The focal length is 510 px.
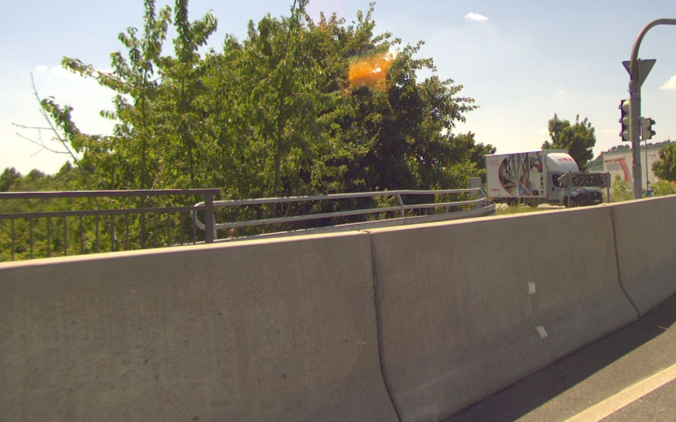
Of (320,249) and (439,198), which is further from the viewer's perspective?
(439,198)

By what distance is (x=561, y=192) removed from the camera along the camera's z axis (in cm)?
2764

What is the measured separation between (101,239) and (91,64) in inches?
87.7

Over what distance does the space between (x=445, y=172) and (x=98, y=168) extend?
10.5 metres

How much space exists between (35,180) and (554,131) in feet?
165

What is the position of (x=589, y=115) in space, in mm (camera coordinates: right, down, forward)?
(25100, -9142, 49355)

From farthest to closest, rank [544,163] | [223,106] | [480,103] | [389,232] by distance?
[544,163], [480,103], [223,106], [389,232]

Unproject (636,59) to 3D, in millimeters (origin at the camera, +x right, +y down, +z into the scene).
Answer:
(7999, -3891, 13088)

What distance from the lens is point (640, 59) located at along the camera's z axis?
13125mm

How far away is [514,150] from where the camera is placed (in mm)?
30136

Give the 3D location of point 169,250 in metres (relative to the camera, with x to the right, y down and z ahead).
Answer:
(-1.72, 0.38, 5.42)

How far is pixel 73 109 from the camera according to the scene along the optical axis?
7.47m

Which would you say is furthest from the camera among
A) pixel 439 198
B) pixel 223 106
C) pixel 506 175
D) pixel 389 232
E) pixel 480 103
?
pixel 506 175

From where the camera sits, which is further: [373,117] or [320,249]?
[373,117]

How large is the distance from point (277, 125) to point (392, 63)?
6527 mm

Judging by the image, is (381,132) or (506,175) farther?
(506,175)

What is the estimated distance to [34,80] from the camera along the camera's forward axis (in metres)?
6.33

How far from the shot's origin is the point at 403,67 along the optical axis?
47.3 feet

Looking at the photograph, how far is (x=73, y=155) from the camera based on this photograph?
6509 millimetres

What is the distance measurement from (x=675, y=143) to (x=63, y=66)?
2451 inches

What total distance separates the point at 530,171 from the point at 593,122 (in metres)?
25.7

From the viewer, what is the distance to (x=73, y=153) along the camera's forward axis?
21.6 ft

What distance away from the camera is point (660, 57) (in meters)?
13.1
